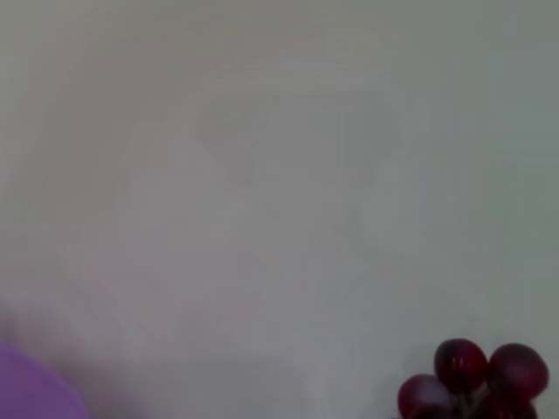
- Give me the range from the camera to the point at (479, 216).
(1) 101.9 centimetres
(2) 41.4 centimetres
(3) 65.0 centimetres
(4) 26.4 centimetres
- (4)
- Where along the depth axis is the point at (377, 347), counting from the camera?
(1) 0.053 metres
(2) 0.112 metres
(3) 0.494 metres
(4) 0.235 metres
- (4)
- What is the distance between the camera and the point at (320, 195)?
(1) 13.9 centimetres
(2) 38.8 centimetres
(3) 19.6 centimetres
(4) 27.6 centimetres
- (4)
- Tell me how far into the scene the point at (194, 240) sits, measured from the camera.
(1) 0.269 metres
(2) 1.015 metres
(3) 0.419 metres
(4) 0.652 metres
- (1)
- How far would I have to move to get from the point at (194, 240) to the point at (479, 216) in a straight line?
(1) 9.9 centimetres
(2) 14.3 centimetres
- (2)
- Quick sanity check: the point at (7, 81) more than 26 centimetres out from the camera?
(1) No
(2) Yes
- (2)
